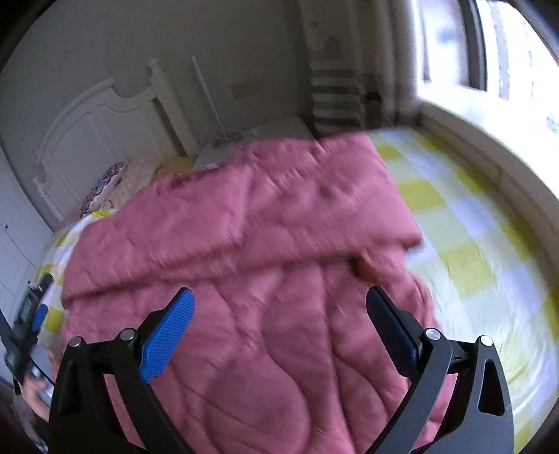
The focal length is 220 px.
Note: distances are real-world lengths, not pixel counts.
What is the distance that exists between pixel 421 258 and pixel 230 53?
3.703 ft

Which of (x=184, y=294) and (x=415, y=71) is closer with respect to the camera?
(x=184, y=294)

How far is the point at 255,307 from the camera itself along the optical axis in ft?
0.56

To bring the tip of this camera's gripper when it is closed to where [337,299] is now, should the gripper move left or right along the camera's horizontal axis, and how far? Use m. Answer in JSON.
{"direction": "right", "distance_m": 0.042}

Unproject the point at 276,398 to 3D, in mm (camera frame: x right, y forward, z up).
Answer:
(-4, 116, -115)

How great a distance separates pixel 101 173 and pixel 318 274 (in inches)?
62.21

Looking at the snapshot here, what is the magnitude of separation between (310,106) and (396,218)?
41.52 inches

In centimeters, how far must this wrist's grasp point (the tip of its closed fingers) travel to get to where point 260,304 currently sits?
5.3

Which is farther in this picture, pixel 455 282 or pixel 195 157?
pixel 195 157

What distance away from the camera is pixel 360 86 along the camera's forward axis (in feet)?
1.72

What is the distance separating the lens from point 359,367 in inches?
4.48

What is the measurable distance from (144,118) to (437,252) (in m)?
1.33

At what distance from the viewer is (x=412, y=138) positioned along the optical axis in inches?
14.08

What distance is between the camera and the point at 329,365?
0.403ft

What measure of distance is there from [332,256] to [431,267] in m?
0.11

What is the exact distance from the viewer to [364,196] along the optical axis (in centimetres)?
20.8

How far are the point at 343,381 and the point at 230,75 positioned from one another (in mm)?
1178

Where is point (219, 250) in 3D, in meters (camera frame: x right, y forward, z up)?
(-0.063, 0.215, -0.020)

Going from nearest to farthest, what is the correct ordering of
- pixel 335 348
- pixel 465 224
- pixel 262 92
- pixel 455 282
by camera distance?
pixel 335 348, pixel 455 282, pixel 465 224, pixel 262 92

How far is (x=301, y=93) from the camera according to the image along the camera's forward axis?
958 mm

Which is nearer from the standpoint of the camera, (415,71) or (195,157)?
(415,71)

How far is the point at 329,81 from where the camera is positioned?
0.66 m

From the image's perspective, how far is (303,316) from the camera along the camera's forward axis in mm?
156

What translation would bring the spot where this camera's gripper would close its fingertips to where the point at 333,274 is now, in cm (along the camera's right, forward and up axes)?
(4.2, 4.4, 0.1)

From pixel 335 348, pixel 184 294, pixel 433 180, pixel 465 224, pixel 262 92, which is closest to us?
pixel 184 294

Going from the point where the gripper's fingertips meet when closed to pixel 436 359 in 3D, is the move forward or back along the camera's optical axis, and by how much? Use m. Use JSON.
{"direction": "back", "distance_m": 0.079}

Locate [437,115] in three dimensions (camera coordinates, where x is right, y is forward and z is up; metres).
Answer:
(0.318, 0.311, 0.235)
